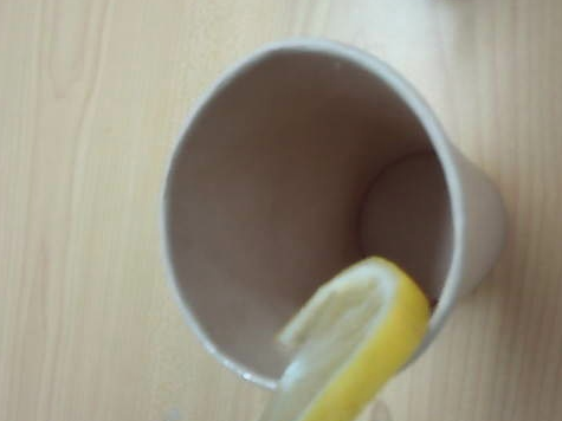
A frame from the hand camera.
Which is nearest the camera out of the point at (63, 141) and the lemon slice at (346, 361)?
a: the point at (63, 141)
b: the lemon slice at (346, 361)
b: the lemon slice at (346, 361)
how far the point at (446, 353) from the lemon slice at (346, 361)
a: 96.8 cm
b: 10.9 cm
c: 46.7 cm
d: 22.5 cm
b: 10.9 cm
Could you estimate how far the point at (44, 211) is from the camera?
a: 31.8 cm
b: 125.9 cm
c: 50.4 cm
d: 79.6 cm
a: 31.8 cm
